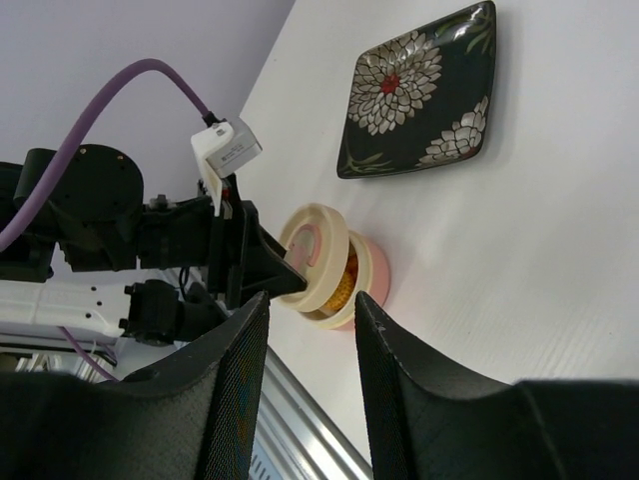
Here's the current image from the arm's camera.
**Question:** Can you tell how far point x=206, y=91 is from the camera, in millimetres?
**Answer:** Roughly 793 mm.

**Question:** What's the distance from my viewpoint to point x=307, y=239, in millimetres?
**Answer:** Roughly 416 mm.

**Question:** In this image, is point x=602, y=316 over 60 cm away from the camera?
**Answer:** No.

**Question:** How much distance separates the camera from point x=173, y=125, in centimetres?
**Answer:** Roughly 78.2 cm.

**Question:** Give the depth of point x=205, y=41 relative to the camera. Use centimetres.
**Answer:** Roughly 75.5 cm.

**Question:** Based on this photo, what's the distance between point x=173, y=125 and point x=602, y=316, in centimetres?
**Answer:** Roughly 76.3 cm.

